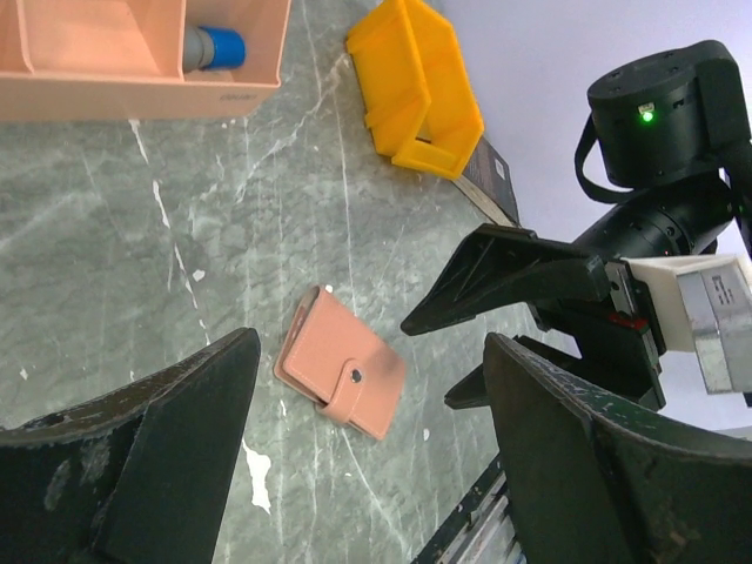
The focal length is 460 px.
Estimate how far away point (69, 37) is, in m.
0.244
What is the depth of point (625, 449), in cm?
7.1
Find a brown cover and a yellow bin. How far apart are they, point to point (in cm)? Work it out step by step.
Brown cover: pixel (335, 361), depth ~ 32.5 cm
Yellow bin: pixel (401, 82), depth ~ 44.6 cm
Gap in the image plane ~ 25.6 cm
Depth gap = 44.6 - 32.5 = 12.1 cm
Straight-line distance = sqrt(gap in the image plane**2 + depth gap**2) = sqrt(25.6**2 + 12.1**2) = 28.3 cm
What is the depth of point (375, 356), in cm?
35.9
